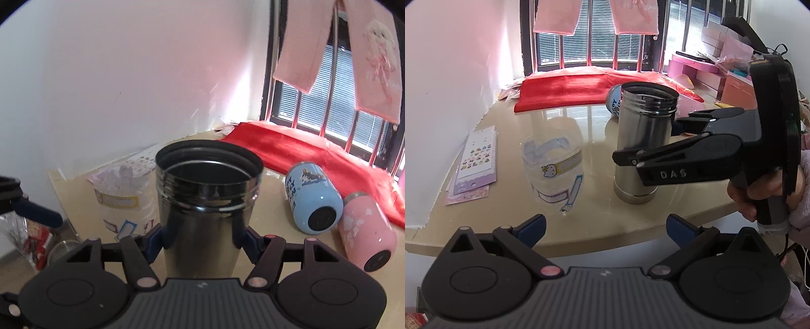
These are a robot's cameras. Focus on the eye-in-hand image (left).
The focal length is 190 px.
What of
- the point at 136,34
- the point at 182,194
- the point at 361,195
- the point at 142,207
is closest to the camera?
the point at 182,194

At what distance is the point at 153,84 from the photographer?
1.426 feet

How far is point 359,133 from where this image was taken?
604mm

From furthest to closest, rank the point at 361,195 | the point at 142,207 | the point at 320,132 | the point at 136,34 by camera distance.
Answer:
1. the point at 320,132
2. the point at 136,34
3. the point at 361,195
4. the point at 142,207

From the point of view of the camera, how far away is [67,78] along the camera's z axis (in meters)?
0.254

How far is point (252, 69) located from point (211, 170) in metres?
0.918

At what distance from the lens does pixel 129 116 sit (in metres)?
0.419

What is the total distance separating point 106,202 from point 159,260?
9.3 centimetres

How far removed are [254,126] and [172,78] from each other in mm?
318

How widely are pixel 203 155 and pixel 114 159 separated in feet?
1.284

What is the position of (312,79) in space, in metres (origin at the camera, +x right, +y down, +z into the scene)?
(0.395, -0.378, 0.534)

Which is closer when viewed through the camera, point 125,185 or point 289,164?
point 125,185

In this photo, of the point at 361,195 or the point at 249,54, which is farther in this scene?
the point at 249,54

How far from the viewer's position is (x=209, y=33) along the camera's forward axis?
49.0cm

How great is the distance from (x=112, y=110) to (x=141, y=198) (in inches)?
11.99

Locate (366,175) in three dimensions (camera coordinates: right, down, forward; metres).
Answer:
(0.499, -0.022, 0.422)

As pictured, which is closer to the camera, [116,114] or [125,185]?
[125,185]

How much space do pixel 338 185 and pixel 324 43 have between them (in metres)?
0.538

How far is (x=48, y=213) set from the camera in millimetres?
132

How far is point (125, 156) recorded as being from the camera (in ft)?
1.504

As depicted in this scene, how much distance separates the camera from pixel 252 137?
582 millimetres

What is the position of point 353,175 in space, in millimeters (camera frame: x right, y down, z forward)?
(434, -22, 422)

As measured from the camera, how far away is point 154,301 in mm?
46
